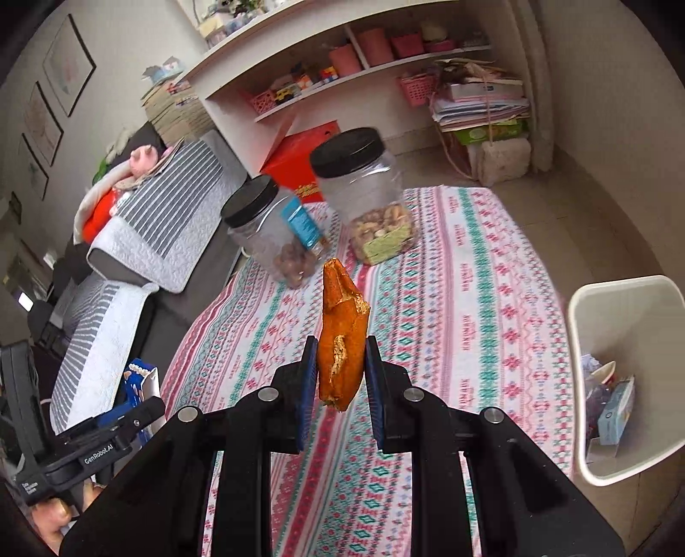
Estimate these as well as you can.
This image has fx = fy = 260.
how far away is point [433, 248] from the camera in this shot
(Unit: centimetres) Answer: 34.9 cm
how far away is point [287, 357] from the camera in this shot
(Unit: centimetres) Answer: 33.8 cm
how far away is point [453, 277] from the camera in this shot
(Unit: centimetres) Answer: 30.3 cm
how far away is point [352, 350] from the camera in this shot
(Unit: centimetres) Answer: 10.8 cm
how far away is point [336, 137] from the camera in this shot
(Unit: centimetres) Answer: 30.6 cm
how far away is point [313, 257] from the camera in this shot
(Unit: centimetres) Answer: 40.7 cm
